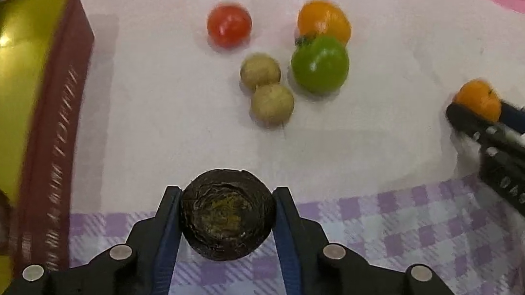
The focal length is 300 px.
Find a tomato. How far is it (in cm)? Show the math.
Location: (320, 59)
Endpoints: (319, 35), (319, 94)
Span in pixels = 94 - 35 = 59 px
True span ≈ 3.6 cm
Depth = focal length × true span / span in pixels = 300 × 3.6 / 59 = 18.3 cm
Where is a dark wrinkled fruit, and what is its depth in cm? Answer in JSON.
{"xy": [228, 208], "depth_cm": 10.5}
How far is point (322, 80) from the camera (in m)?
0.17
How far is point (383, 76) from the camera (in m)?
0.20
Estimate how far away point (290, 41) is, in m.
0.21
